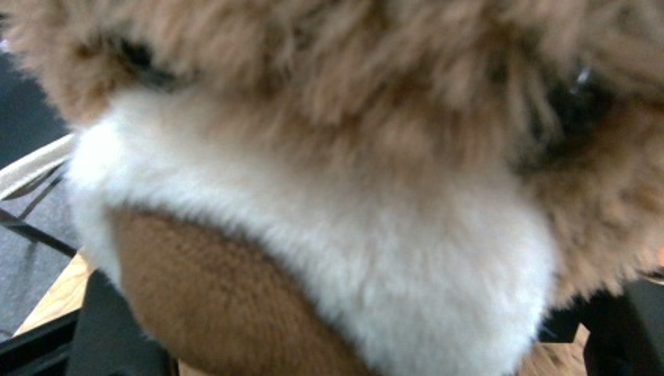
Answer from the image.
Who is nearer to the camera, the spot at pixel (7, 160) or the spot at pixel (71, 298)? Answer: the spot at pixel (71, 298)
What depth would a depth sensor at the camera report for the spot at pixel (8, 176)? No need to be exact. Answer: 6 inches
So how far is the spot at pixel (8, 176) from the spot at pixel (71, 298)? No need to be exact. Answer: 9 inches
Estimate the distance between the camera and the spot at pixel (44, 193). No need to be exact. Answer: 41 inches
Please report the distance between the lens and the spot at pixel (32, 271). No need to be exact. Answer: 39 inches
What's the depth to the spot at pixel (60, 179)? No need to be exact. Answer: 43 inches
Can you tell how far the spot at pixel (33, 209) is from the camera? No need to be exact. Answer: 42 inches
